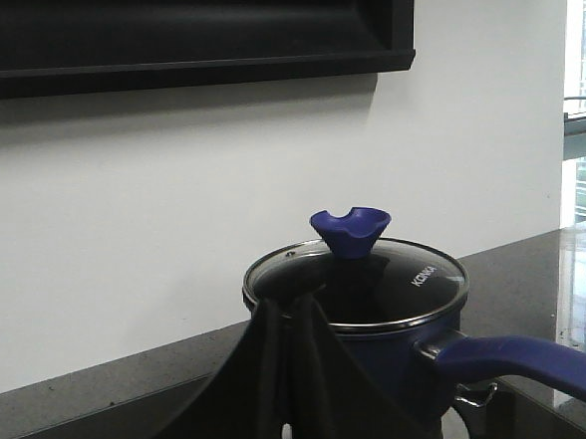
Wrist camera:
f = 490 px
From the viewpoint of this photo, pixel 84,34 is 17.8in away.
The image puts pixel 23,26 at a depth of 17.0in.
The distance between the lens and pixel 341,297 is 13.3in.
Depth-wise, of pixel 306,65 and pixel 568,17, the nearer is pixel 306,65.
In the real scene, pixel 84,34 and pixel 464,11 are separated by 20.4in, point to point.
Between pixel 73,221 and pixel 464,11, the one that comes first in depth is pixel 73,221.
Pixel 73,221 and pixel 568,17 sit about 32.8in from each other.
